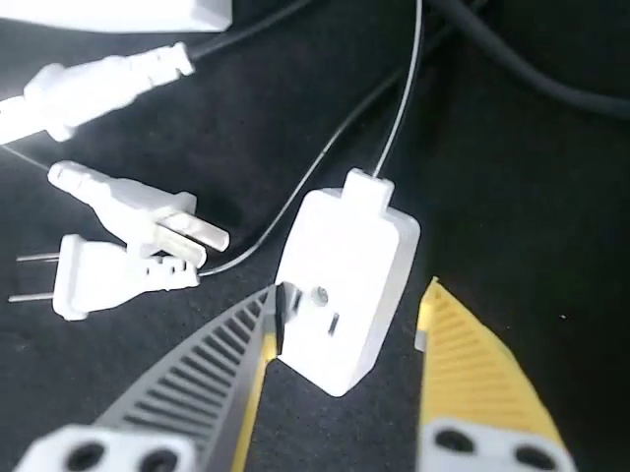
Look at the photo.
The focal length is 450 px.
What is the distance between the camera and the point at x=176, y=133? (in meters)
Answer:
0.125 m
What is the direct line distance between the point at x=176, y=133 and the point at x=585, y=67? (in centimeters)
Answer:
10.7 cm
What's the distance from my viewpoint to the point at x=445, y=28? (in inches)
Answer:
4.4 in
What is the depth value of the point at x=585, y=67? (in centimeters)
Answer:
11.1 cm
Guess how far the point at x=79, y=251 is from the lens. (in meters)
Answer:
0.132 m
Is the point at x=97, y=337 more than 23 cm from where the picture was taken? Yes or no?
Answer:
no
